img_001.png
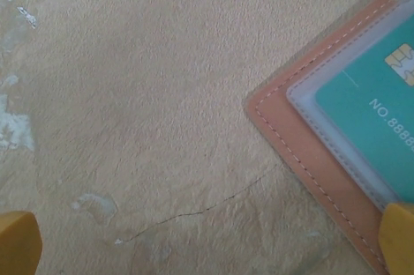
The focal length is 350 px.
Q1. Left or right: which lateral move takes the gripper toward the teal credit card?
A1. right

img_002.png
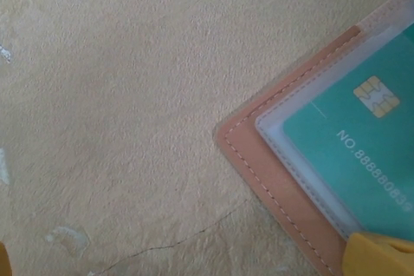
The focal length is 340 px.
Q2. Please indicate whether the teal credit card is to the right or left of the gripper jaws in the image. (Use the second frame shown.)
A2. right

